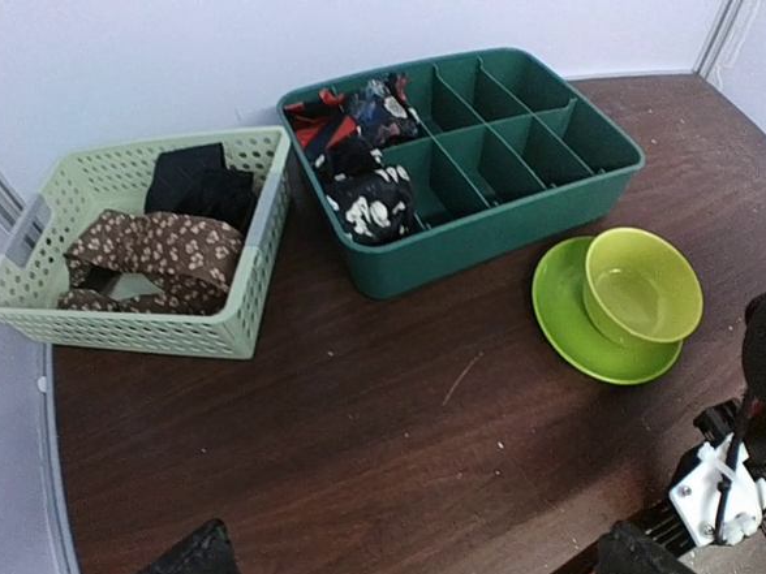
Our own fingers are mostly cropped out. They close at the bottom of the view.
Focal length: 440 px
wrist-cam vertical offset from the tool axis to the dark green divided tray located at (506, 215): up 29 millimetres
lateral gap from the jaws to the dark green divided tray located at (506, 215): right 69 millimetres
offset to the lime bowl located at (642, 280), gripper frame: right 213 millimetres, down 29 millimetres, forward 297 millimetres
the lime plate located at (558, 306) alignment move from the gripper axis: right 123 millimetres, down 50 millimetres
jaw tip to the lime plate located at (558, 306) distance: 311 millimetres
